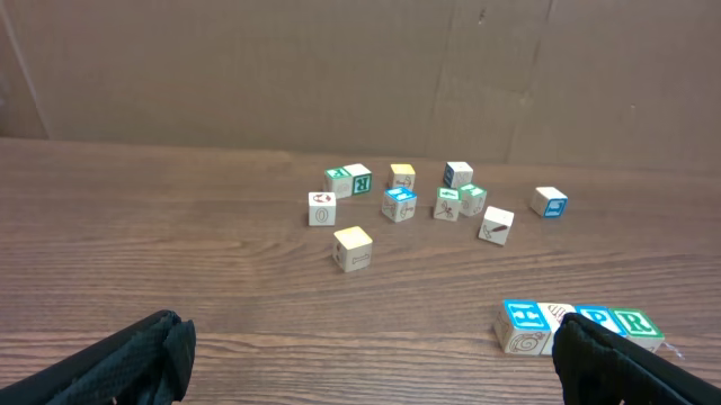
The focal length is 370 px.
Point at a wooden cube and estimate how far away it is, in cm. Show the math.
Position in the image: (354, 242)
Edges: (350, 271), (354, 227)
Size in the image = √((354 − 350)² + (271 − 227)²) = 44 px
Physical size ≈ 4.4 cm
Depth = focal length × physical size / size in the image = 370 × 4.4 / 44 = 37.0 cm
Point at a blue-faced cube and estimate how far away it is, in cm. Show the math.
Position in the image: (522, 327)
Edges: (493, 325), (550, 329)
Size in the image = √((550 − 493)² + (329 − 325)²) = 57 px
Physical size ≈ 4.4 cm
Depth = focal length × physical size / size in the image = 370 × 4.4 / 57 = 28.6 cm
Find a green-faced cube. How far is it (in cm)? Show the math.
Position in the image: (446, 209)
Edges: (445, 220), (450, 189)
Size in the image = √((450 − 445)² + (220 − 189)²) = 31 px
Physical size ≈ 4.0 cm
Depth = focal length × physical size / size in the image = 370 × 4.0 / 31 = 47.7 cm
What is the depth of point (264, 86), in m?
0.579
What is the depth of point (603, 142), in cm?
64.4
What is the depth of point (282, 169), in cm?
55.3
